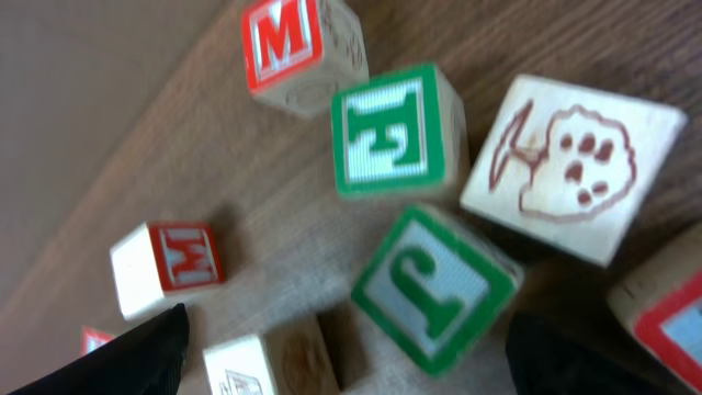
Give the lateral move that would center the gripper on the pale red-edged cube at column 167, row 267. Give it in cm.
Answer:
Left: 7.1 cm
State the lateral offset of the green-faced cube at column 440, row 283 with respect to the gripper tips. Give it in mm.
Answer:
Right: 21 mm
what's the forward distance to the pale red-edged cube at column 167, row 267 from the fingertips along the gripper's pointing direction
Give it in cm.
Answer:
~4.3 cm
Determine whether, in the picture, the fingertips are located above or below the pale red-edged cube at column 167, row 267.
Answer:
Below
